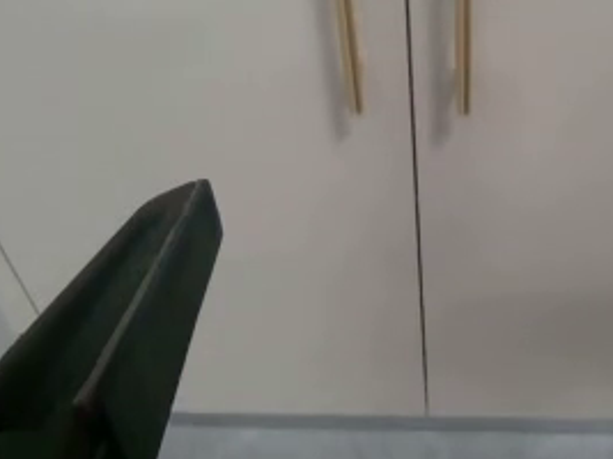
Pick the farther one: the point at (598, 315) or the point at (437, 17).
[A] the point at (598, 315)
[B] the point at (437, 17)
A
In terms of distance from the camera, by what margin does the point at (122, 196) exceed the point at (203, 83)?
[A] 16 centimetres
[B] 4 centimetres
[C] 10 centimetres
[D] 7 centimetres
C
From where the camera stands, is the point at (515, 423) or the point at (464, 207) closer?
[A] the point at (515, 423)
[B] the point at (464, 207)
B
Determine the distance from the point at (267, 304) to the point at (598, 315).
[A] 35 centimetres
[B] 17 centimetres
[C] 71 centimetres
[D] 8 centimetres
A
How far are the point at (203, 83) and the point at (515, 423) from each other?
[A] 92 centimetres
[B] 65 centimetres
B
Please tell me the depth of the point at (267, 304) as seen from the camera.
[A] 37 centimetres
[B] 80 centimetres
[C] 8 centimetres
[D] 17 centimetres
B
